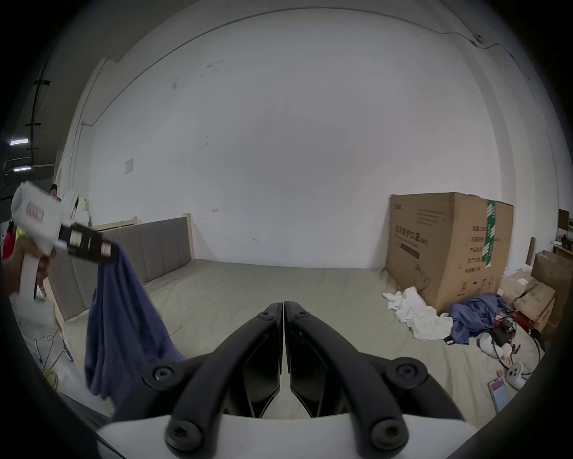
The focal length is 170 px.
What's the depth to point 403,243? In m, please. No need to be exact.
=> roughly 0.80 m
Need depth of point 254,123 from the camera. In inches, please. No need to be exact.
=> roughly 42 in
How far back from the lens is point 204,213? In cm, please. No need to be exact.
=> roughly 126 cm
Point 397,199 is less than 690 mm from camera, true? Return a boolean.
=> false
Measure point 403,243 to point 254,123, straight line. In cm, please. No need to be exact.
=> roughly 126 cm
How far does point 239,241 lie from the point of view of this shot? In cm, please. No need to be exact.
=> roughly 123 cm
